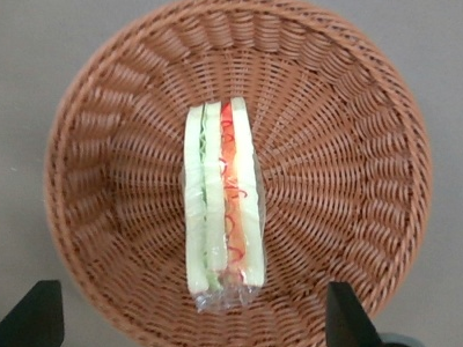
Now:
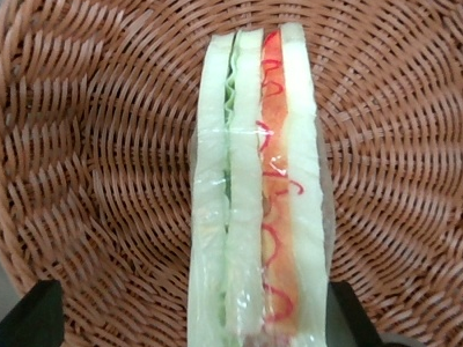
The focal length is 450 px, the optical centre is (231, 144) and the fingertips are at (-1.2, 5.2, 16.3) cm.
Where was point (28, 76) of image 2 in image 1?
[77, 140]
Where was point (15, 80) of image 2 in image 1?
[70, 143]
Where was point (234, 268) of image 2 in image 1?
[210, 236]
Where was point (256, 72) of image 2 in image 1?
[217, 129]
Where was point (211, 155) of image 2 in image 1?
[193, 179]
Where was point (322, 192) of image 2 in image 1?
[258, 195]
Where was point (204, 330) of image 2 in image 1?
[196, 271]
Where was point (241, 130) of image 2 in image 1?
[210, 163]
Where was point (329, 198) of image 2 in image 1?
[262, 198]
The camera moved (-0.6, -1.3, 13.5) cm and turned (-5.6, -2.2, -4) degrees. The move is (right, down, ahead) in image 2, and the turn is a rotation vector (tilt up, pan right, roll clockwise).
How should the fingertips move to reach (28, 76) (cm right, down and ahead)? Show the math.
Same point in image 1: (77, 140)
Lens distortion: small
Corrected for the turn = (77, 140) rotated by (5.6, 2.2, 4) degrees = (97, 86)
Parallax in x = 97 − 28 = 69 px
Pixels from centre = 97 − 231 = -134 px
Depth = (focal length × move right − pixels from centre × move ahead) / parallax = (450 × (-0.6) − (-134) × 13.5) / 69 = (-270 − (-1809)) / 69 = 1539 / 69 = 22.3 cm
Right of the camera = (x − centre x) × depth / focal length = (28 − 231) × 22.3 / 450 = -10.1 cm
Down from the camera = (y − centre y) × depth / focal length = (76 − 144) × 22.3 / 450 = -3.4 cm
From the fingertips = (right, down, depth) − fingertips = (-10.1, -3.4, 22.3) − (-1.2, 5.2, 16.3) = (-8.9, -8.6, 6.0) cm
Between the fingers? no
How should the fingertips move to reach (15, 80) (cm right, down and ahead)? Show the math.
Same point in image 1: (70, 143)
Lens distortion: small
Corrected for the turn = (70, 143) rotated by (5.6, 2.2, 4) degrees = (90, 89)
Parallax in x = 90 − 15 = 75 px
Pixels from centre = 90 − 231 = -141 px
Depth = (focal length × move right − pixels from centre × move ahead) / parallax = (450 × (-0.6) − (-141) × 13.5) / 75 = (-270 − (-1903.5)) / 75 = 1633.5 / 75 = 21.8 cm
Right of the camera = (x − centre x) × depth / focal length = (15 − 231) × 21.8 / 450 = -10.5 cm
Down from the camera = (y − centre y) × depth / focal length = (80 − 144) × 21.8 / 450 = -3.1 cm
From the fingertips = (right, down, depth) − fingertips = (-10.5, -3.1, 21.8) − (-1.2, 5.2, 16.3) = (-9.3, -8.3, 5.5) cm
Between the fingers? no
